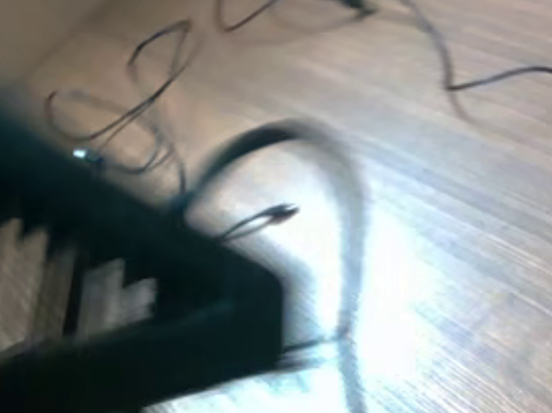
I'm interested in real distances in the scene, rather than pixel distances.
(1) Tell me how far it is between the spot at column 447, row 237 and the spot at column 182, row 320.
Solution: 42 cm.
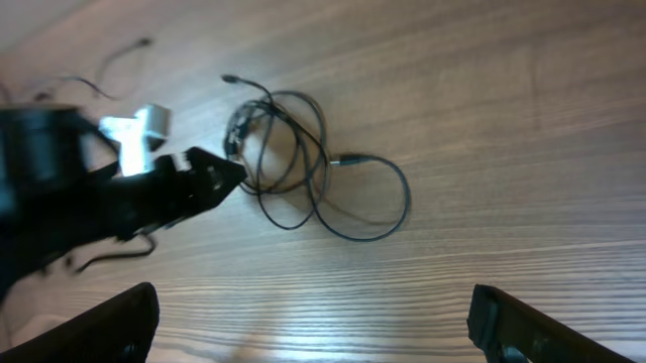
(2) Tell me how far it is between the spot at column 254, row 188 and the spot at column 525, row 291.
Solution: 37 cm.
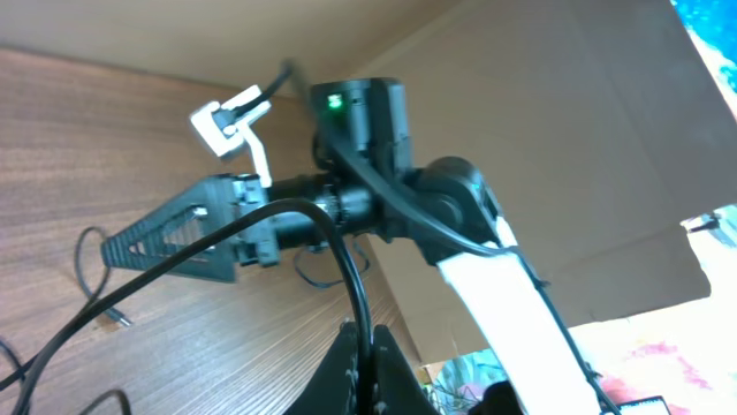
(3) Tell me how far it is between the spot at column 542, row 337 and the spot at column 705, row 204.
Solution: 68 cm.
